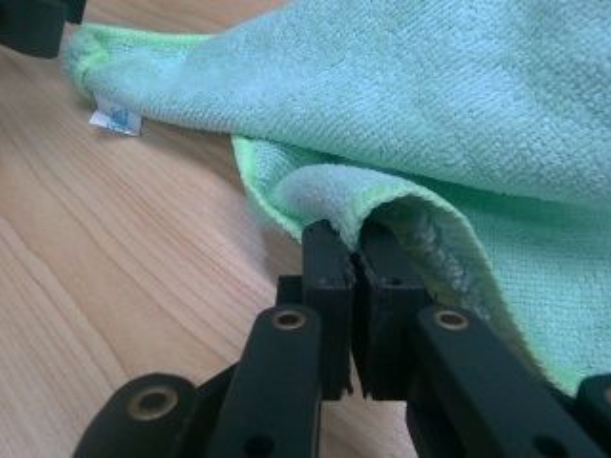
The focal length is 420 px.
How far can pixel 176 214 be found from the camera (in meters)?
0.153

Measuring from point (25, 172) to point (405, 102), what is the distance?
160 mm

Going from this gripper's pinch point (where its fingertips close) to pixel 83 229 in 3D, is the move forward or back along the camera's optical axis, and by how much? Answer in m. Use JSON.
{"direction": "forward", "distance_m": 0.041}

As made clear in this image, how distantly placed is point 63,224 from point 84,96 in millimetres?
75

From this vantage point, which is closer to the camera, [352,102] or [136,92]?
[352,102]

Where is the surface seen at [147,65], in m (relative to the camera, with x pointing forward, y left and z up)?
(0.184, 0.070, 0.073)

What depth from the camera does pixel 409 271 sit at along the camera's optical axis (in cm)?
7.7

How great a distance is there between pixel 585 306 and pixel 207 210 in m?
0.118

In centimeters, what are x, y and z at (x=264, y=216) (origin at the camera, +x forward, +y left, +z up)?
(12.5, 1.2, 0.4)

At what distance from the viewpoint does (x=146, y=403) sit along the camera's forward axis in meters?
0.055

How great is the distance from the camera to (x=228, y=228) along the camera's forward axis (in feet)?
0.483

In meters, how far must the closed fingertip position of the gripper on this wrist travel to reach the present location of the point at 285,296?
0.034

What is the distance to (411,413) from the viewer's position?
2.83 inches

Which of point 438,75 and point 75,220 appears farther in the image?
point 75,220

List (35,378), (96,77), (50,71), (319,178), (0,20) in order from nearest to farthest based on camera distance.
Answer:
(319,178) < (35,378) < (0,20) < (96,77) < (50,71)

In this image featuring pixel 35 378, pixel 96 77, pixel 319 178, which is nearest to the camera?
pixel 319 178

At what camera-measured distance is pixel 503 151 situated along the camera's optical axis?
9.0 centimetres

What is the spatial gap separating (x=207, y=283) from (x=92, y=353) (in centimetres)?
3.9

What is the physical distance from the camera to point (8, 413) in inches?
4.63

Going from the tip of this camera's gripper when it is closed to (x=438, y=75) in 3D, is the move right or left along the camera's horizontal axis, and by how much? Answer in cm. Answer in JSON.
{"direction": "right", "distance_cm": 2.3}

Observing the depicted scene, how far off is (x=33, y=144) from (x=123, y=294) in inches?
3.91

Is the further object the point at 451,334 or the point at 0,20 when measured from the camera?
the point at 0,20

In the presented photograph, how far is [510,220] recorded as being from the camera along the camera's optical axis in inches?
4.22

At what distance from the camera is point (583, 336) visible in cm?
8.9

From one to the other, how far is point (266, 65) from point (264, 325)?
0.111 metres

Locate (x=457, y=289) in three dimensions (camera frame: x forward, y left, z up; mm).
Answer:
(92, -34, -13)

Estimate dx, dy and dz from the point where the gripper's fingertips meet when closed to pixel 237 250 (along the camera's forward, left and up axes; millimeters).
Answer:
(29, 33, -1)
